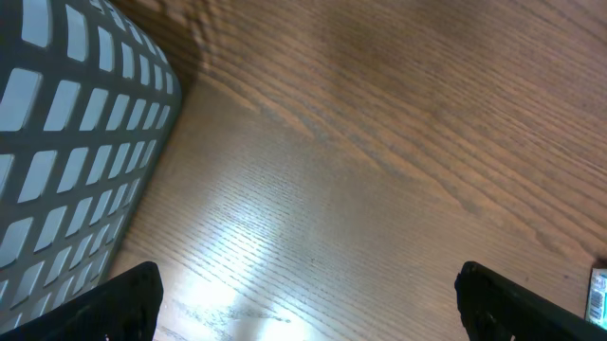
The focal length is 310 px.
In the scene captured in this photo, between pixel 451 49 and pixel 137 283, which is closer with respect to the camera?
pixel 137 283

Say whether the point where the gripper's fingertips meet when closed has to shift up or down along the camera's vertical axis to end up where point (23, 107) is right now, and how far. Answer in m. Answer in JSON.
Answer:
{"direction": "up", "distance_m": 0.059}

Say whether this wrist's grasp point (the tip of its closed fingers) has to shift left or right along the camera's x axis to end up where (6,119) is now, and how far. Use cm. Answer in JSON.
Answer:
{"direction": "left", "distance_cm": 11.3}

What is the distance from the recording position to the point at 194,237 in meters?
0.317

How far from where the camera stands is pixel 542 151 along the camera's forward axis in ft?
0.969

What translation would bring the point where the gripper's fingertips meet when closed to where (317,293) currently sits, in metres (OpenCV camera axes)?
(0.012, 0.093, 0.223)

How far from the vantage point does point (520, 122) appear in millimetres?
293

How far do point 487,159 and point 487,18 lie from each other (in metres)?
0.133

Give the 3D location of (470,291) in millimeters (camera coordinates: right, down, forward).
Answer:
(45, 33, 85)

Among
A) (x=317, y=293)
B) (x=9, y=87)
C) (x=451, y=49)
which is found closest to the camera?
(x=9, y=87)

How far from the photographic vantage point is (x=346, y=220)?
0.309 m

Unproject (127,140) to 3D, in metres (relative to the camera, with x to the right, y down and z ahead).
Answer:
(-0.123, -0.021, 0.210)

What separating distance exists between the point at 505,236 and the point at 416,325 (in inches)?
5.04

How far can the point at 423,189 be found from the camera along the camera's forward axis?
30.3cm

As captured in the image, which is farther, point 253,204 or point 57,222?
point 253,204

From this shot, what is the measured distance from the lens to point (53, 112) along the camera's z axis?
13.5cm

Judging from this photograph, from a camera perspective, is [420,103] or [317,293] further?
[317,293]

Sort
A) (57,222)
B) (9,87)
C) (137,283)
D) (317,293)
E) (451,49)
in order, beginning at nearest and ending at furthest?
(137,283), (9,87), (57,222), (451,49), (317,293)

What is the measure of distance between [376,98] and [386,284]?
0.188 metres

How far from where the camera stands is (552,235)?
30.3 cm

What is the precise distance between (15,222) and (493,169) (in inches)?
14.00

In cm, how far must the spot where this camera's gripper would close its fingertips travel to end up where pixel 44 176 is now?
13.9

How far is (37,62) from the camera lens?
0.387 feet

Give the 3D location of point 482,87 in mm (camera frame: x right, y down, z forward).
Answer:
(168, -80, 292)

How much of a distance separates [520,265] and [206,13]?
1.305 ft

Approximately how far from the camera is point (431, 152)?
0.983 ft

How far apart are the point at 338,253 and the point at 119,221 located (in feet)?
0.668
